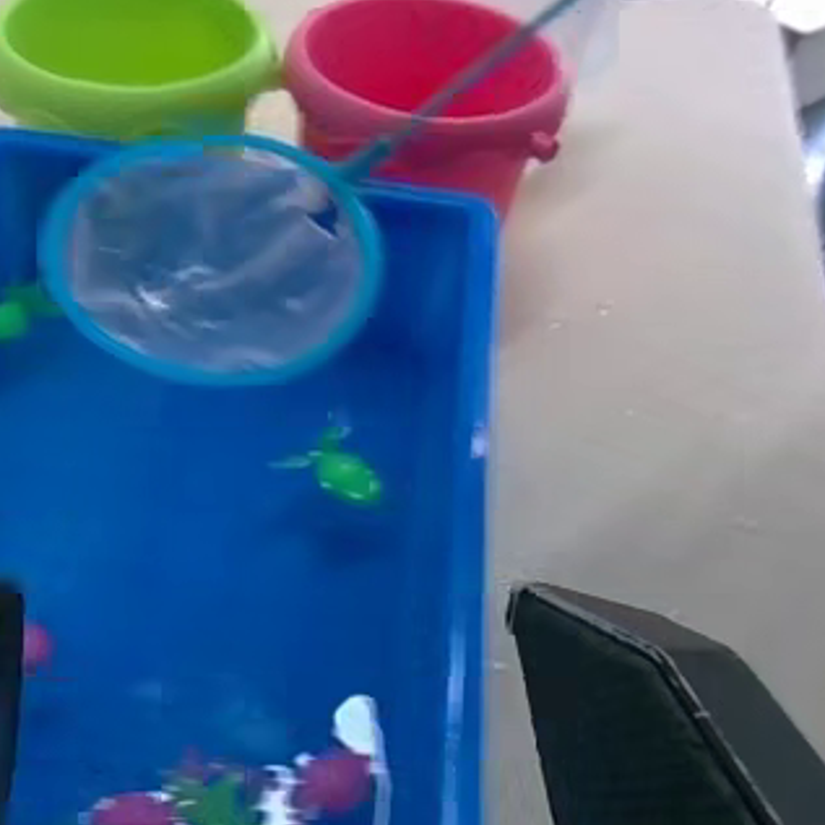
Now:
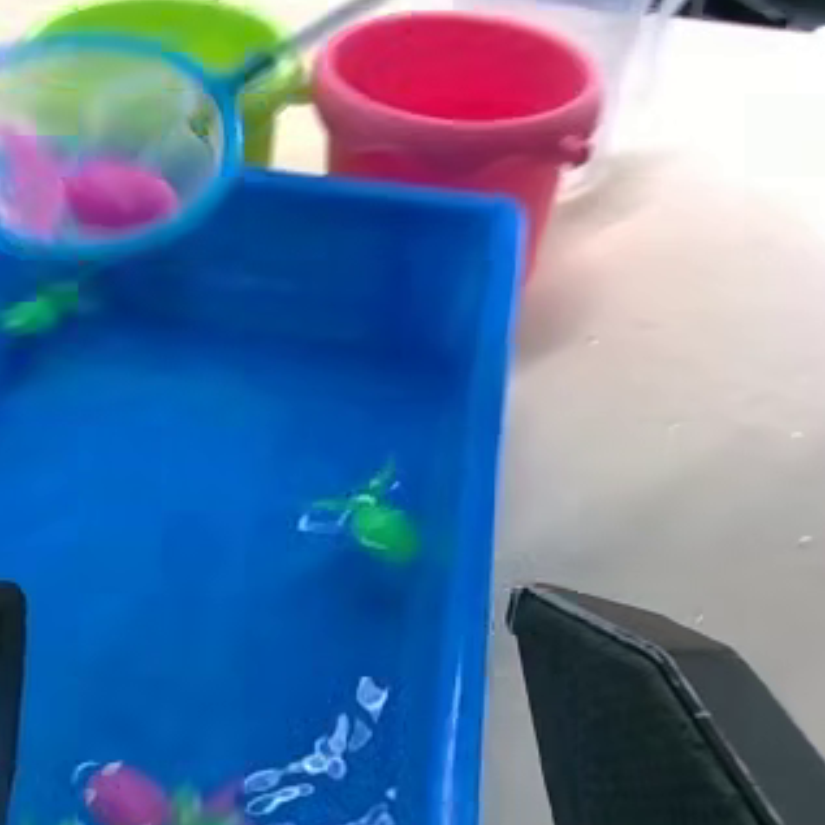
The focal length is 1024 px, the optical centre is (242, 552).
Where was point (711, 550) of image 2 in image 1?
[668, 536]
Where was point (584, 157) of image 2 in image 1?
[552, 153]
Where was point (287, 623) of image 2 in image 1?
[283, 619]
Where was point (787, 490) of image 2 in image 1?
[735, 476]
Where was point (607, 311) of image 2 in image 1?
[567, 293]
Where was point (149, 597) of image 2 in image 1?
[150, 595]
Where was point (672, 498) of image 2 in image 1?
[632, 485]
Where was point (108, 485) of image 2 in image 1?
[101, 481]
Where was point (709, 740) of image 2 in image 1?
on the gripper
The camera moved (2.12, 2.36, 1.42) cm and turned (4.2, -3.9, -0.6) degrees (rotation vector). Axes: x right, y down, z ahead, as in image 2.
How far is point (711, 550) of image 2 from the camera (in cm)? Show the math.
In image 1: (668, 536)
Lens distortion: small
Without the rotation = (668, 536) rotated by (-4.2, 3.9, 0.6) degrees = (753, 617)
Shift in y = 617 - 550 = 67 px
Pixels from centre = 617 - 552 = 65 px
Depth = (focal length · move down - pixels from centre · move ahead) / shift = (1024 · 2.36 - 65 · 1.42) / 67 = (2416.64 - 92.3) / 67 = 2324.34 / 67 = 34.7 cm
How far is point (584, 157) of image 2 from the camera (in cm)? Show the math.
In image 1: (552, 153)
Lens distortion: small
Without the rotation = (552, 153) rotated by (-4.2, 3.9, 0.6) degrees = (625, 233)
Shift in y = 233 - 157 = 76 px
Pixels from centre = 233 - 552 = -319 px
Depth = (focal length · move down - pixels from centre · move ahead) / shift = (1024 · 2.36 - (-319) · 1.42) / 76 = (2416.64 - (-452.98)) / 76 = 2869.62 / 76 = 37.8 cm
